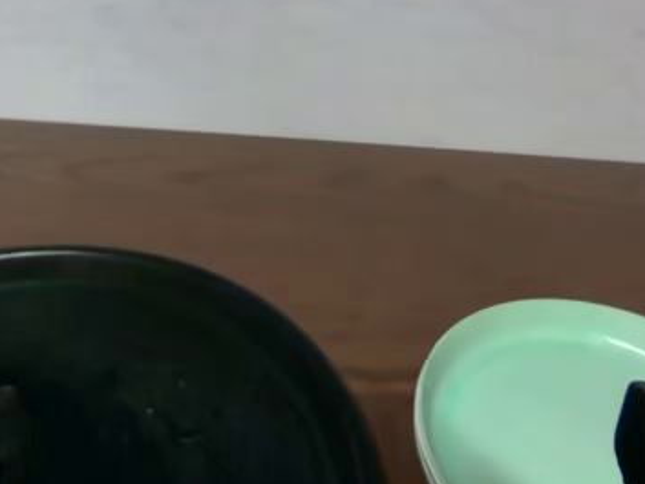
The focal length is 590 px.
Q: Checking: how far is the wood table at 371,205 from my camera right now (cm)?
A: about 50.7 cm
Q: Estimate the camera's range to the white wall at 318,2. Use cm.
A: about 54.2 cm
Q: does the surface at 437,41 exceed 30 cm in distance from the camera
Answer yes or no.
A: yes
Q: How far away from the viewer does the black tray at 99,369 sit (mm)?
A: about 323 mm
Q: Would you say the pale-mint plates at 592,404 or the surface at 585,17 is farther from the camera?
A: the surface at 585,17
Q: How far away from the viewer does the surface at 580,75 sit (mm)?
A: about 571 mm
